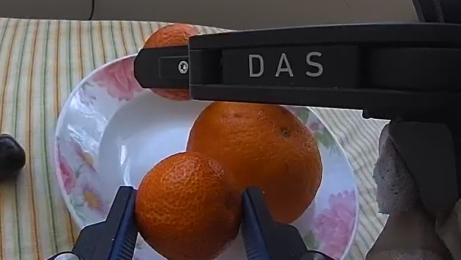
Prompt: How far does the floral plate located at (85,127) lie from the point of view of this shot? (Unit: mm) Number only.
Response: 180

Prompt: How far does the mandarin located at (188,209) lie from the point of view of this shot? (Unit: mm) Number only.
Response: 98

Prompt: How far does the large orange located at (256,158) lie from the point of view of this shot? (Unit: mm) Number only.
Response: 153

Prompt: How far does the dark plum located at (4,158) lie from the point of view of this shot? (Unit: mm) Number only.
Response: 158

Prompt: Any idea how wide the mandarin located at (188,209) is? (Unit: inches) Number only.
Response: 1.4

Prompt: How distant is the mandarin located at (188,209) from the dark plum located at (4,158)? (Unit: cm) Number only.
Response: 11.2

